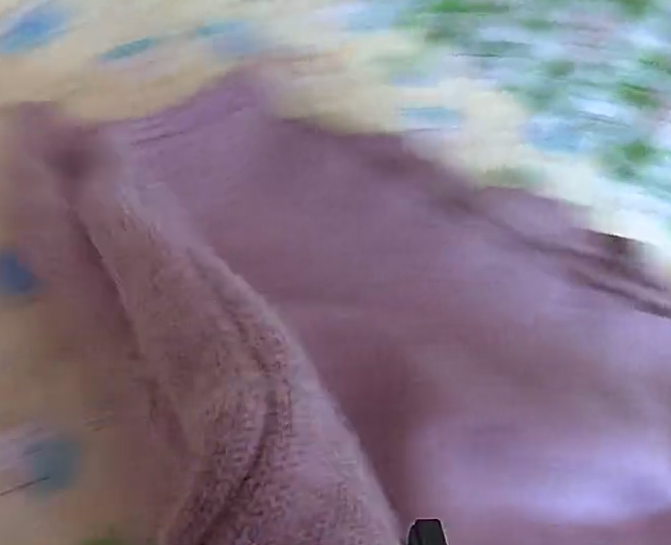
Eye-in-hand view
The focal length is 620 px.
distance camera to point x=124, y=417 (centimetres) ... 19.5
camera depth of point x=73, y=103 (centimetres) ... 28.7
proximity winner point x=149, y=98 vs point x=537, y=218 ... point x=149, y=98
distance from camera to point x=656, y=377 (centimetres) ... 32.9
measured depth of point x=627, y=65 (centimetres) ... 35.7
